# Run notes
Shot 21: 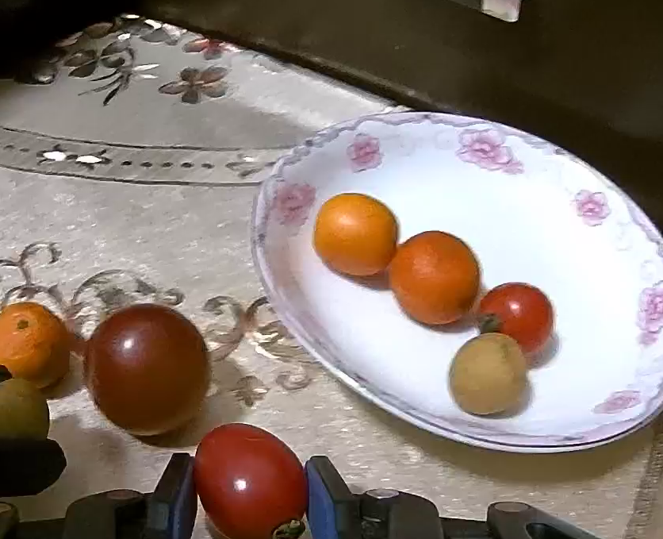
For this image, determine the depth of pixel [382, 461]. The scene depth at pixel [382, 461] is 18.9 centimeters.
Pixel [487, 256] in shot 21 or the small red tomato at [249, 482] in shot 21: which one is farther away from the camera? Ranking pixel [487, 256] in shot 21 and the small red tomato at [249, 482] in shot 21 by depth, the farther comes out as pixel [487, 256] in shot 21.
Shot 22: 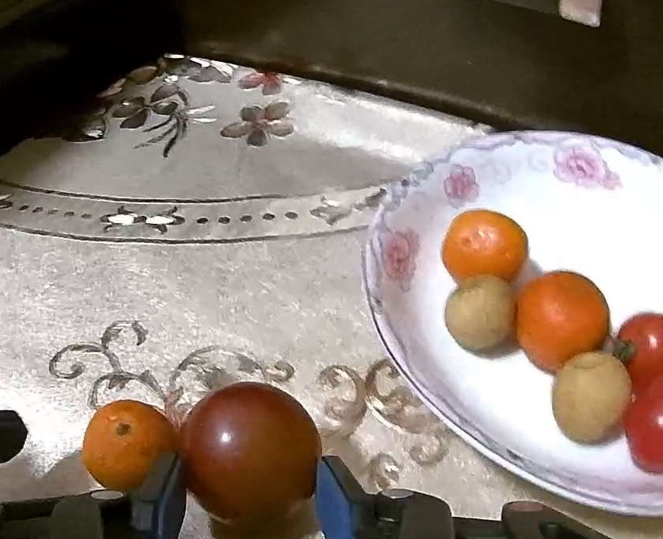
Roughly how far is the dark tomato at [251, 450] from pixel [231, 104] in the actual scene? The direct distance between the dark tomato at [251, 450] and pixel [231, 104] works out to 26.2 centimeters.
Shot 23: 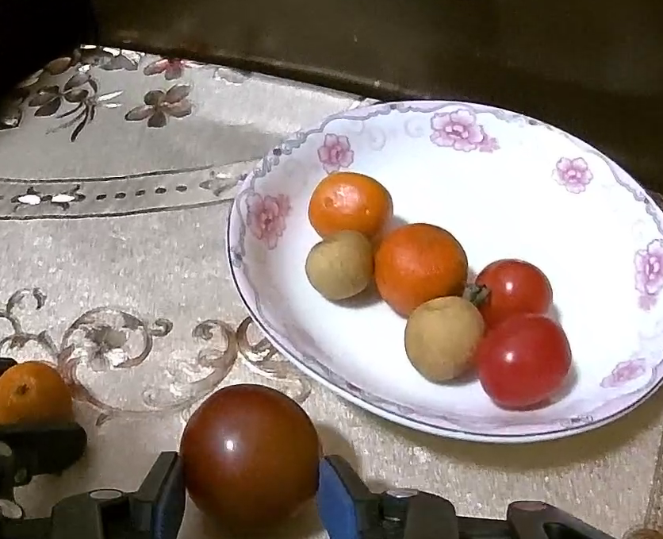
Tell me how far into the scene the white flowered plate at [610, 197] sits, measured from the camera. The distance from the camera to the white flowered plate at [610, 197] comes out to 24.5 centimeters.
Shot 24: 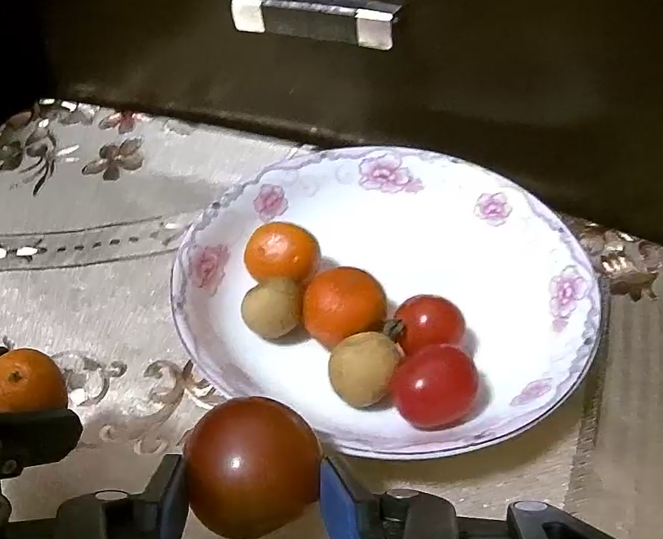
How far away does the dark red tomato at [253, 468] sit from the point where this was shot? The dark red tomato at [253, 468] sits 12.4 centimeters from the camera.
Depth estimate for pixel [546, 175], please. The estimated depth of pixel [546, 175] from the camera is 31.1 centimeters.
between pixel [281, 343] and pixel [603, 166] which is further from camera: Of pixel [281, 343] and pixel [603, 166], the one with the larger depth is pixel [603, 166].
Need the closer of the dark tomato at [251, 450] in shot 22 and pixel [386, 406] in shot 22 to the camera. Looking at the dark tomato at [251, 450] in shot 22 and pixel [386, 406] in shot 22, what sits nearer the lens is the dark tomato at [251, 450] in shot 22.
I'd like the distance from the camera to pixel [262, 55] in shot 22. From the lens, pixel [262, 55] in shot 22 is about 36.5 centimeters away.
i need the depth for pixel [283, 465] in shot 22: The distance from the camera to pixel [283, 465] in shot 22 is 12.9 centimeters.
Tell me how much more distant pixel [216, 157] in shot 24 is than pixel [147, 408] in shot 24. Seen from the camera, pixel [216, 157] in shot 24 lies further off than pixel [147, 408] in shot 24 by about 12.4 centimeters.
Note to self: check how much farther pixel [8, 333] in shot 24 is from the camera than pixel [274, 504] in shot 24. The difference in camera distance, pixel [8, 333] in shot 24 minus pixel [274, 504] in shot 24, is 13.2 centimeters.
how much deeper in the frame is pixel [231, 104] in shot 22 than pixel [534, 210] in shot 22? How much farther pixel [231, 104] in shot 22 is than pixel [534, 210] in shot 22 from the camera: 9.1 centimeters.
